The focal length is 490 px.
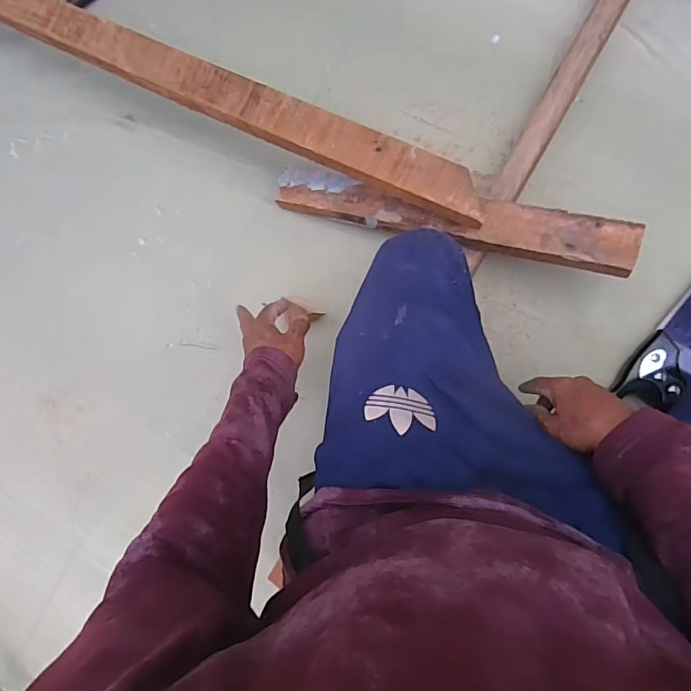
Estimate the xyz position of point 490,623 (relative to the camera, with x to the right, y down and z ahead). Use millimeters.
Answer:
(75, 145, 245)

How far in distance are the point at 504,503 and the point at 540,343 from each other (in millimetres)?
353

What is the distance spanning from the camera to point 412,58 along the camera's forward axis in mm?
791

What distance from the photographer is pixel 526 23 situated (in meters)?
0.76

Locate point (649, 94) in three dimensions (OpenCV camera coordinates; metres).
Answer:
(0.427, -0.349, 0.722)

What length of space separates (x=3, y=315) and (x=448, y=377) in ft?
2.46

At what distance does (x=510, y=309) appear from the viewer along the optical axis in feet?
2.35

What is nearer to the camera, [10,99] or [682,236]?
[682,236]

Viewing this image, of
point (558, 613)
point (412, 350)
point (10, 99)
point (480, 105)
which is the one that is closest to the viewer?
point (558, 613)

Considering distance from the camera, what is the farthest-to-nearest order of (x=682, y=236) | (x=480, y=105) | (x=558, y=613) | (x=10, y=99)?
(x=10, y=99), (x=480, y=105), (x=682, y=236), (x=558, y=613)

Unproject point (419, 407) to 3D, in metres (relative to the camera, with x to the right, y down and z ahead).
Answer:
(0.073, 0.063, 0.478)

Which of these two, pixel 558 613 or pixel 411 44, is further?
pixel 411 44

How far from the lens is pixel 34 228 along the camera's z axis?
0.82 m

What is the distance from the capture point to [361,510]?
42.6cm

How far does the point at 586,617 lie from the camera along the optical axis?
267mm

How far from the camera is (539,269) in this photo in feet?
2.36

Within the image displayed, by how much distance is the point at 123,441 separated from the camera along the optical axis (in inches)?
29.83

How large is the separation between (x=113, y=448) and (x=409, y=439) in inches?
20.88

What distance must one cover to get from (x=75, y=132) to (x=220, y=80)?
34.5 cm

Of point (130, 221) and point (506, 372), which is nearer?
point (506, 372)

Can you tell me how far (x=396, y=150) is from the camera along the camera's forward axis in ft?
2.04

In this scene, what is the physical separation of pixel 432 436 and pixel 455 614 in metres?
0.23

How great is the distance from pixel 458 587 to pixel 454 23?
82.2 cm
